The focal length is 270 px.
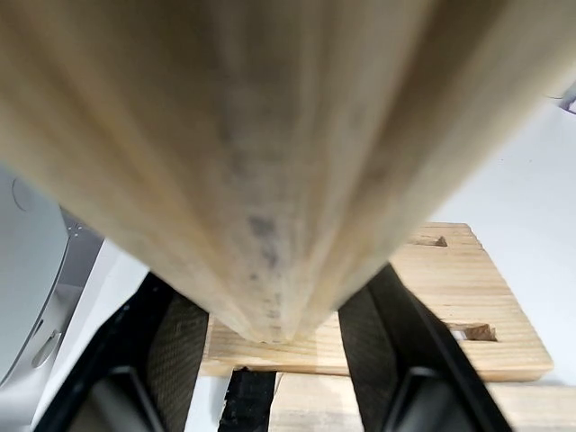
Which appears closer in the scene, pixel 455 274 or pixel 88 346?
pixel 88 346

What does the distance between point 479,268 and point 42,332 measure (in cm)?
29.5

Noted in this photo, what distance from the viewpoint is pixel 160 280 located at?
0.224 ft

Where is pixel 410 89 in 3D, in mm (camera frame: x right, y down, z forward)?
(17, -19, 37)

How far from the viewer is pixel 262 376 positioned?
0.433ft

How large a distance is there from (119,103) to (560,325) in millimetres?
305

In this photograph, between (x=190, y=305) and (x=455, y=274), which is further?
(x=455, y=274)

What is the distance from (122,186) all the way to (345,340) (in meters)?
0.07

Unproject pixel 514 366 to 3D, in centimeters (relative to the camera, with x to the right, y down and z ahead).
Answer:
(11.8, 6.9, 13.8)

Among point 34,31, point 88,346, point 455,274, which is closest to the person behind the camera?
point 34,31

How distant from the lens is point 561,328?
0.21m

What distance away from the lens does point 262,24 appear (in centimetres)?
3.1

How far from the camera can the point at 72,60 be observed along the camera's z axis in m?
0.03

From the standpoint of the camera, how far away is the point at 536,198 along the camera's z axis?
0.30 metres

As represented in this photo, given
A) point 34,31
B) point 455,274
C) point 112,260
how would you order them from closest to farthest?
point 34,31, point 455,274, point 112,260

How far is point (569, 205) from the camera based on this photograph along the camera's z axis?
29.8 cm

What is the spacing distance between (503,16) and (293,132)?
28 mm

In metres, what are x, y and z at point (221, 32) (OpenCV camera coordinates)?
(-0.007, -0.023, 0.031)

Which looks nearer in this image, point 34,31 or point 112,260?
point 34,31

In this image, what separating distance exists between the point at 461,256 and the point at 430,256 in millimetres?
21

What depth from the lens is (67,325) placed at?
20.7cm

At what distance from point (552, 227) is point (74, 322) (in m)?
0.45

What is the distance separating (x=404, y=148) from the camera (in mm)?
42
